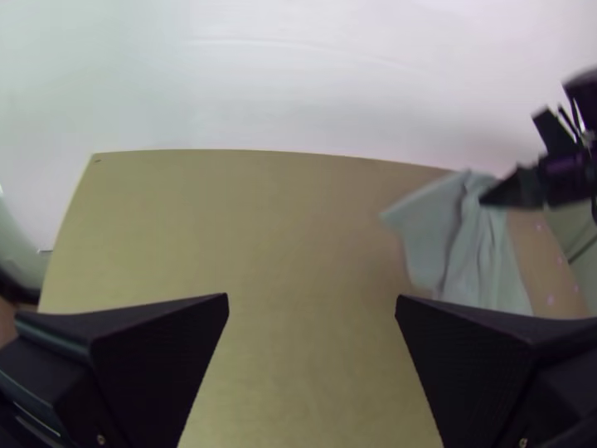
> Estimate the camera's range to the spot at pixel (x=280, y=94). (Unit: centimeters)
Around 49.3 centimeters.
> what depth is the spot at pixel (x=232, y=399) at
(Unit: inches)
Close to 11.2 inches.
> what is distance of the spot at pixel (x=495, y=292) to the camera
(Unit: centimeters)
44.5 centimeters, roughly.
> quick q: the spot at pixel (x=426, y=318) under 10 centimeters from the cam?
Yes
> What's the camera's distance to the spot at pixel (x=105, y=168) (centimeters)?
About 46.3 centimeters.
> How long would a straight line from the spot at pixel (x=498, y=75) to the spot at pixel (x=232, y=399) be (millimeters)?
My estimate is 800 millimeters.
